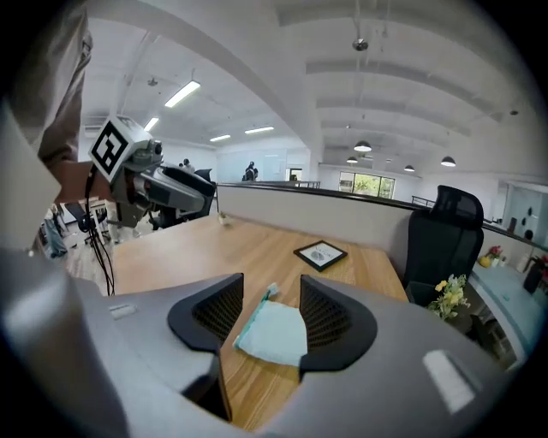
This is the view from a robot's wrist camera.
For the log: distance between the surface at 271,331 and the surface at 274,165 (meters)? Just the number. 5.76
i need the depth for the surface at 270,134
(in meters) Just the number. 5.31
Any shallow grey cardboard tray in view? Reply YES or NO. NO
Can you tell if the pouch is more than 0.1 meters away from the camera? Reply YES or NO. YES
